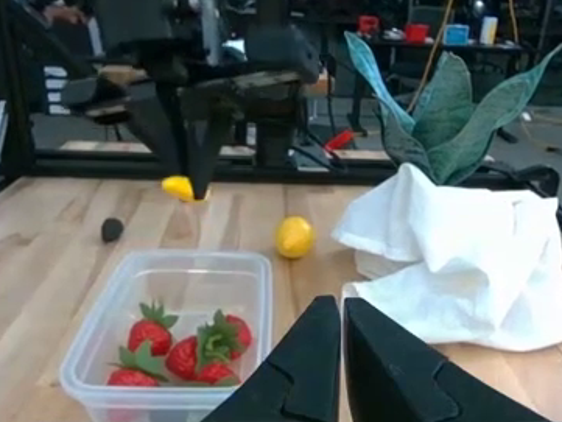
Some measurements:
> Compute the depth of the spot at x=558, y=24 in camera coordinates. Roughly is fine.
425 centimeters
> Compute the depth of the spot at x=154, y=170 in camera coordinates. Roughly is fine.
73 centimeters
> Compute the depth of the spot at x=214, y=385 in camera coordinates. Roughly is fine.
32 centimeters
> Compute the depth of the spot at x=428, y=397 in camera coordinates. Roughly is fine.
6 centimeters
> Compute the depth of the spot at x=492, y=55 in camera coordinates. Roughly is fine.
427 centimeters
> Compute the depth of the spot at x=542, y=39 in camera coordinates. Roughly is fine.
419 centimeters
